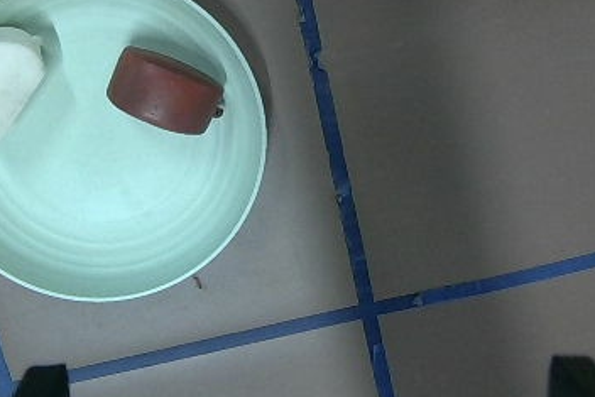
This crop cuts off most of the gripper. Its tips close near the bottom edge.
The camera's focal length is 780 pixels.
**Which side would I find the plate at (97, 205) on relative to my fingers, left or right?**
left

**Estimate depth: the plate. [centimeters]**
48.9

